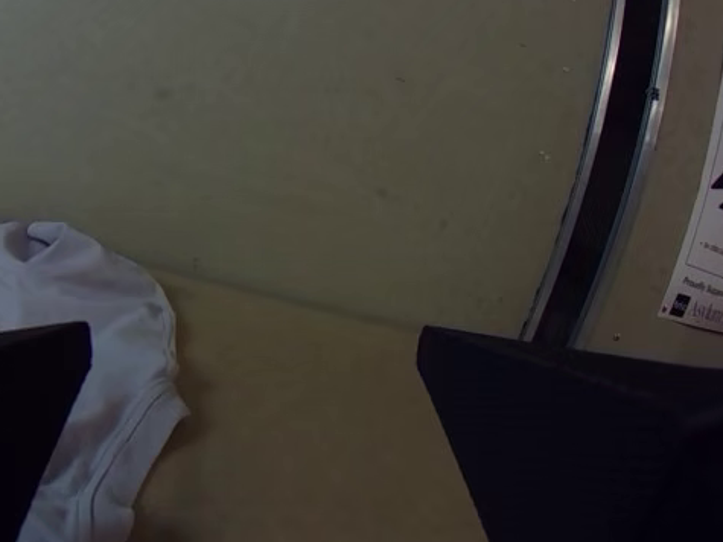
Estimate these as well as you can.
| additional distance the spot at pixel x=89, y=26 beyond the spot at pixel x=20, y=268 (m) | 0.077 |
| distance between the spot at pixel x=452, y=25 and the spot at pixel x=154, y=212 (m) | 0.389 |
| the spot at pixel x=279, y=270 camera range (m) | 0.573 |
| farther target (the spot at pixel x=154, y=212, the spot at pixel x=288, y=437) | spot at pixel x=154, y=212 |
| lens-to-spot at pixel x=452, y=25 distance (m) | 0.526 |
| the spot at pixel x=274, y=191 camera range (m) | 0.547 |
